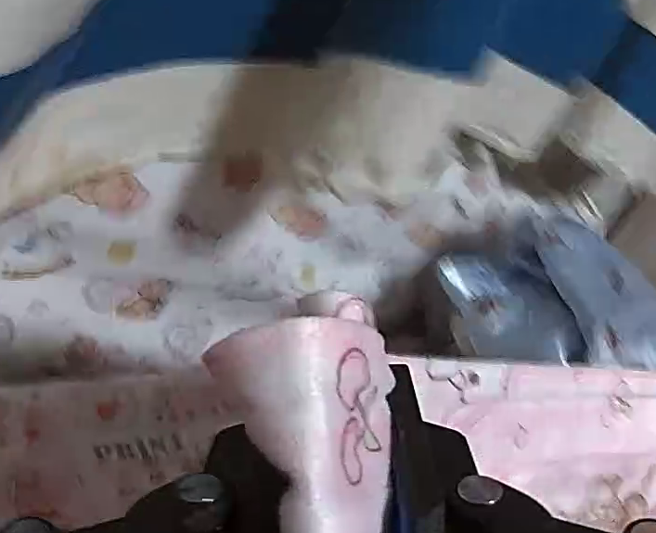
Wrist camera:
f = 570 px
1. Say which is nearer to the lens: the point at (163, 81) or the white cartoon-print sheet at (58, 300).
the point at (163, 81)
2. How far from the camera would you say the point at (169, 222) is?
278 millimeters
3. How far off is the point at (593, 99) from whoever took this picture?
403 millimeters
